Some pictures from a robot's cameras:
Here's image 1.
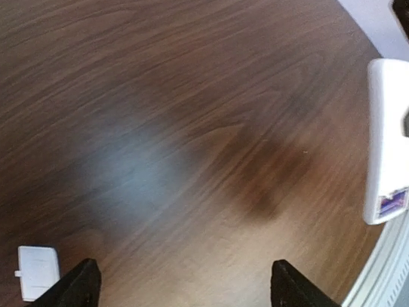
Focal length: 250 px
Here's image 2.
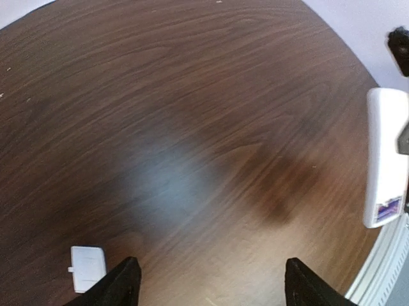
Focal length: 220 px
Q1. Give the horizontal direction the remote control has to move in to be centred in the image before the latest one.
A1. left

